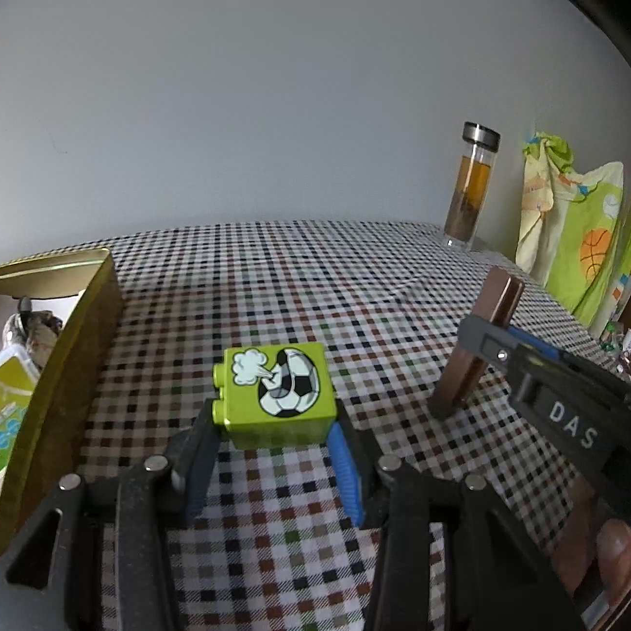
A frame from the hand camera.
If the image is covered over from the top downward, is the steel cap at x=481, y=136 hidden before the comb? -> yes
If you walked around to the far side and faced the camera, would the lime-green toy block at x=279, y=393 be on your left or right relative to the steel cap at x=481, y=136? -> right
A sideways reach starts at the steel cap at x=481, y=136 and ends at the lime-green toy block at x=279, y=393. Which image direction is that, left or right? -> left
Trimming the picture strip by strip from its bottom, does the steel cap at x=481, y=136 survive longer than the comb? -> yes
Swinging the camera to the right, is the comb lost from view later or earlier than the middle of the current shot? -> later
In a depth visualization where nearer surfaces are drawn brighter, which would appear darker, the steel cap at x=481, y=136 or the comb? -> the steel cap
